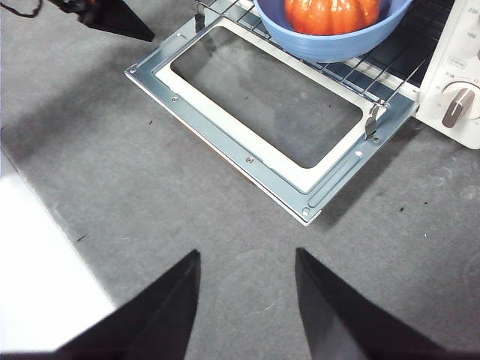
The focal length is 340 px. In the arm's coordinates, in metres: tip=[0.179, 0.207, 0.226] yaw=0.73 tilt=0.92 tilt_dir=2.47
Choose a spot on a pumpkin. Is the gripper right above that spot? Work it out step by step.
Pumpkin: pixel (330, 13)
Spot straight below the gripper: (294, 329)
Gap right in the image ≈ 0.055 m
Gap up in the image ≈ 0.225 m
Image right, in the arm's axes = (cos(yaw), sin(yaw)) = (cos(0.73), sin(0.73)) = (0.745, 0.667)
Image up, in the arm's axes = (-sin(yaw), cos(yaw)) = (-0.667, 0.745)
Move = gap right × image right + gap up × image up = 0.055 × (0.745, 0.667) + 0.225 × (-0.667, 0.745) = (-0.109, 0.204) m
Target = tip + move = (0.179, 0.207) + (-0.109, 0.204) = (0.070, 0.411) m
Length of the move = √((-0.109)² + 0.204²) = 0.231 m
Lined up (within 0.02 m)? 0.231 ≥ 0.02, so no
